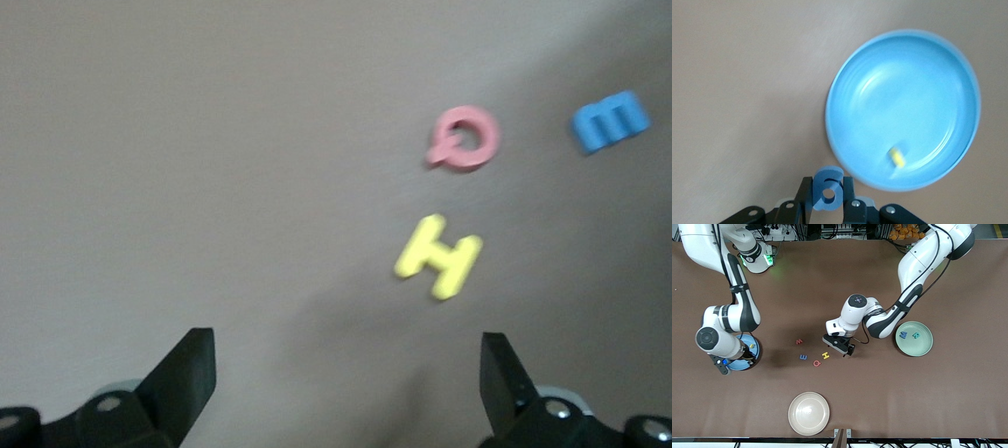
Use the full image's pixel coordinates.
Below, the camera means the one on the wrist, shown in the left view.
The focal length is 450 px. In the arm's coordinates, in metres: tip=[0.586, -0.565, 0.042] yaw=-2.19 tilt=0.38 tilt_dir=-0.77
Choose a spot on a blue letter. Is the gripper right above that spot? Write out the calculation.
Blue letter: at (608, 120)
Going straight down, the gripper lands at: (349, 347)
Offset right in the picture ≈ 0.135 m
Offset up in the picture ≈ 0.110 m
Picture right, in the arm's axes = (cos(yaw), sin(yaw)) = (cos(-2.19), sin(-2.19)) = (-0.580, -0.814)
Picture up, in the arm's axes = (-sin(yaw), cos(yaw)) = (0.814, -0.580)
Move = offset right × picture right + offset up × picture up = 0.135 × (-0.580, -0.814) + 0.110 × (0.814, -0.580) = (0.011, -0.174) m
Goal = tip + move = (0.586, -0.565) + (0.011, -0.174) = (0.597, -0.739) m
Length of the move = √(0.011² + (-0.174)²) = 0.174 m
Lined up (within 0.02 m)? 0.174 ≥ 0.02, so no
